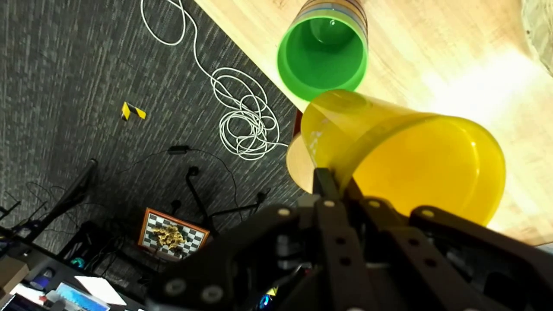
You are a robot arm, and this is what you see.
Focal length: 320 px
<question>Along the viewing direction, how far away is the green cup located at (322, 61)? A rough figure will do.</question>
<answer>0.4 meters</answer>
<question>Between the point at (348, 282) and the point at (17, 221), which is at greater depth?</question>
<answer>the point at (17, 221)</answer>
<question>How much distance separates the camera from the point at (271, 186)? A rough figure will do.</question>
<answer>2.2 meters</answer>
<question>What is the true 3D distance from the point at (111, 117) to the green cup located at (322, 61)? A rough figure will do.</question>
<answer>2.1 meters</answer>
